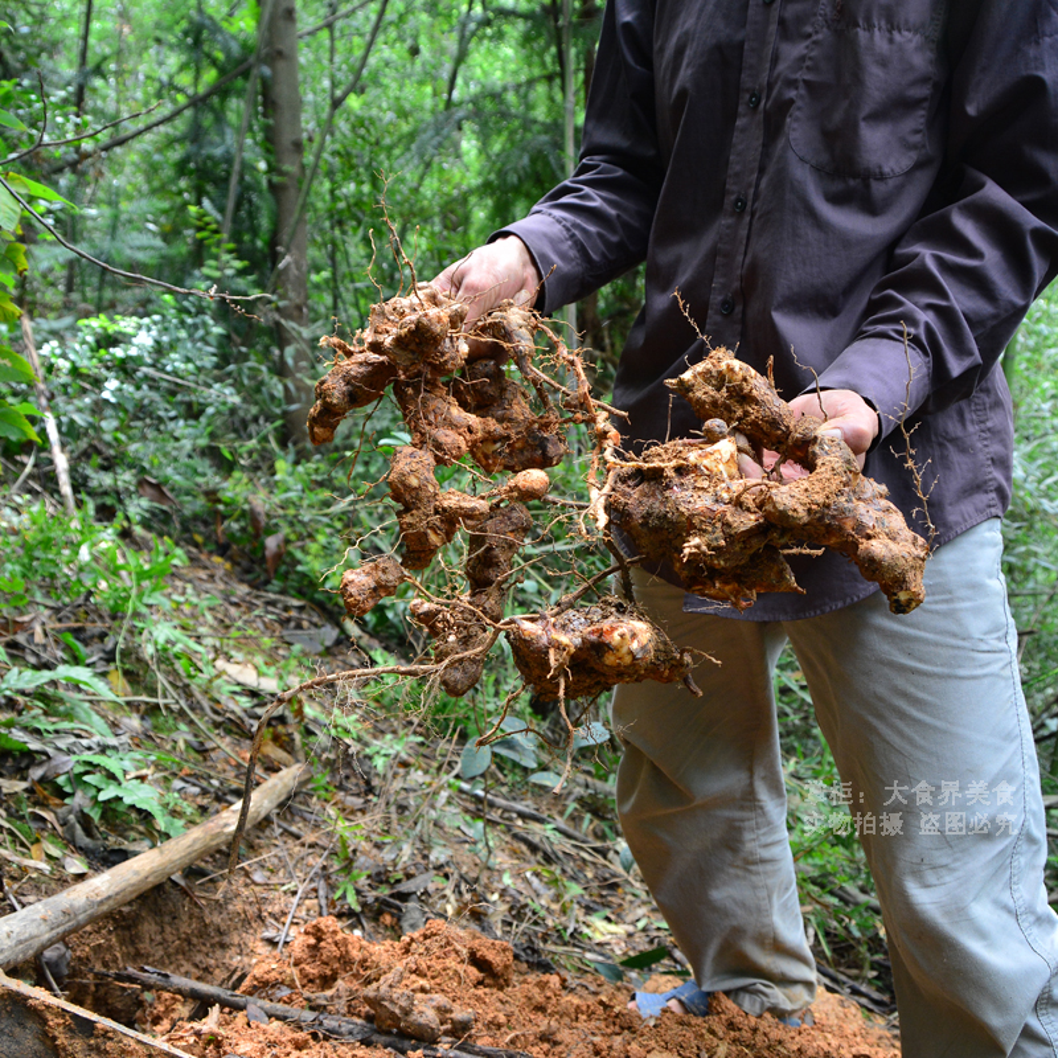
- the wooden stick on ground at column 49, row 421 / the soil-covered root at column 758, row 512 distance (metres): 1.6
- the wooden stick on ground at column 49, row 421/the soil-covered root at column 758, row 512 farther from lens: wooden stick on ground
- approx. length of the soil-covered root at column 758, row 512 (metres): 0.3
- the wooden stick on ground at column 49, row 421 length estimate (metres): 0.4
